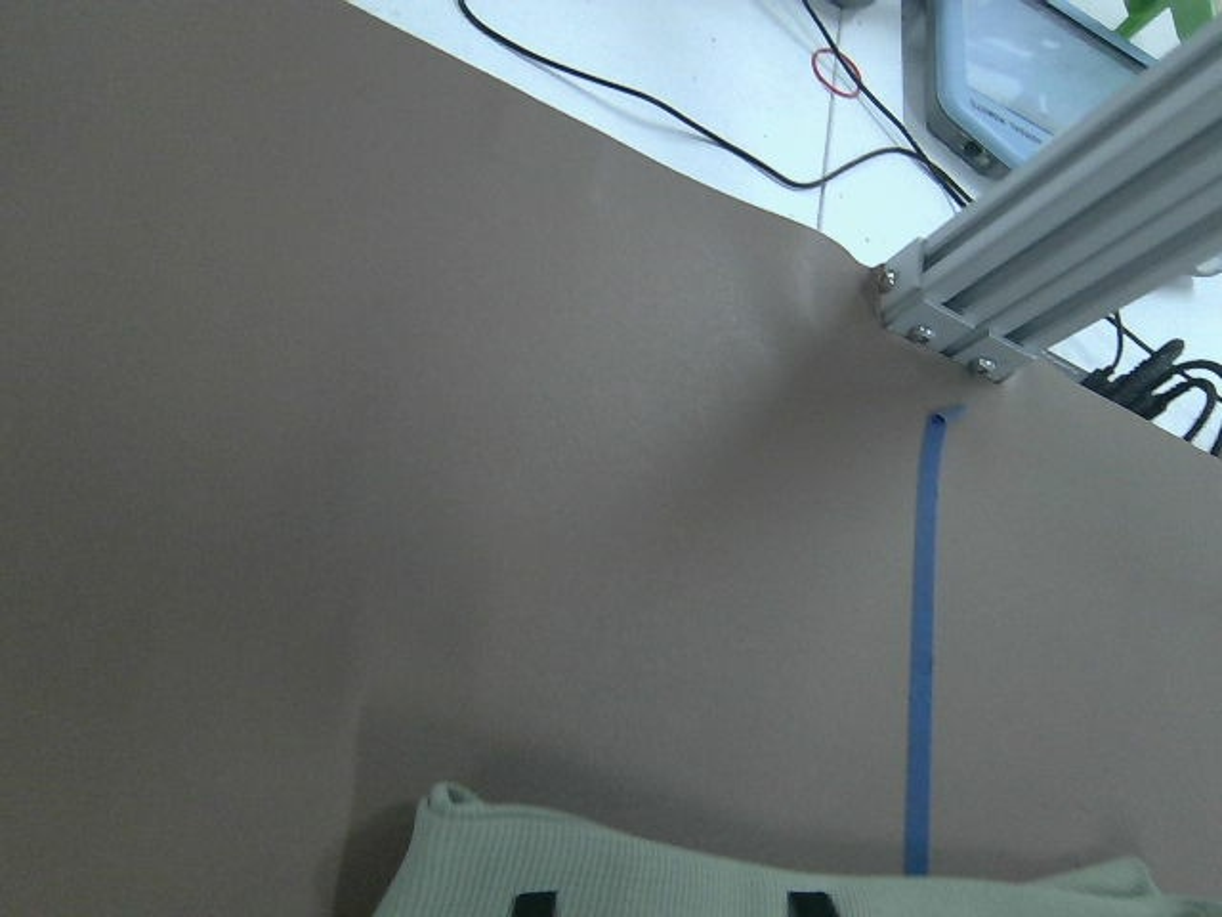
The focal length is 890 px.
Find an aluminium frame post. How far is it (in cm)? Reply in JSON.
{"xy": [1051, 247], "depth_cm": 30.6}
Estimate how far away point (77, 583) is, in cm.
20.4
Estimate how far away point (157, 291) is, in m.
0.238
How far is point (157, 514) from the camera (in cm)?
21.7
